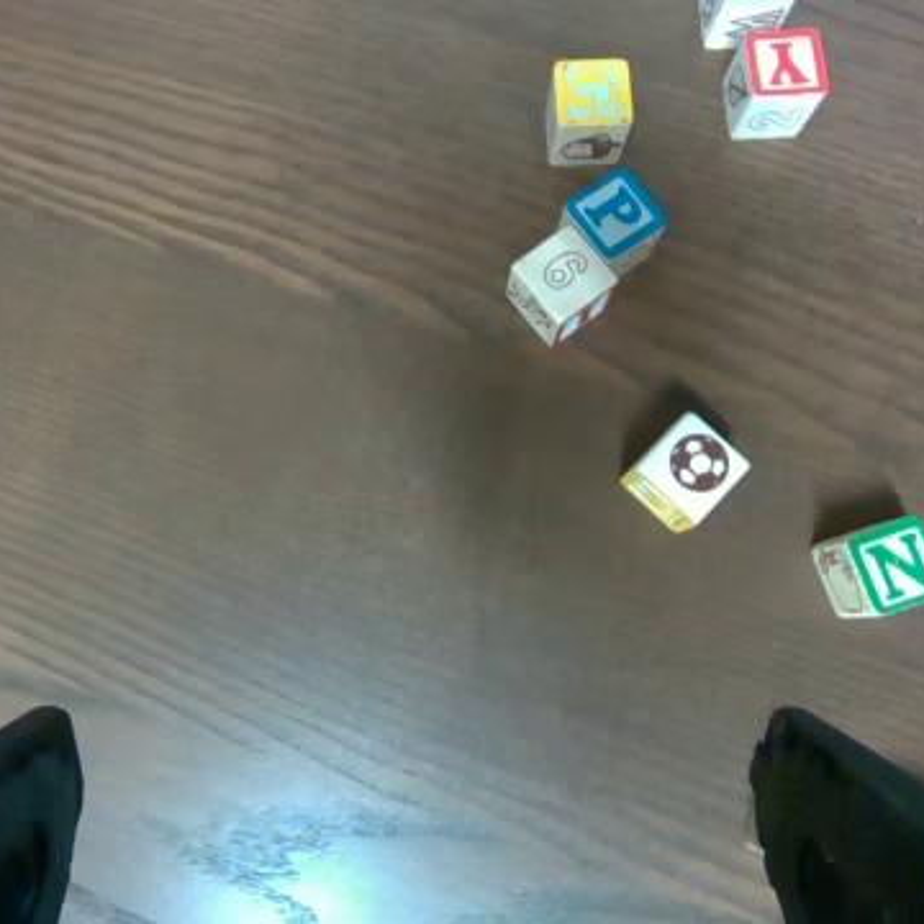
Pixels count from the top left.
<question>A mislabeled point sits on the green-lettered cube at pixel (879, 565) although it was supposed to mark the blue-lettered cube at pixel (617, 216). Is the mistake an offset to the right or left?</question>
<answer>right</answer>
<question>After exchanging the two side halves of this picture, would the left half contain the blue-lettered cube at pixel (617, 216)?</question>
<answer>yes</answer>
<question>Would moving the gripper leftward in the image take it from the green-lettered cube at pixel (879, 565) toward the yellow-topped cube at pixel (589, 106)?</question>
<answer>yes</answer>
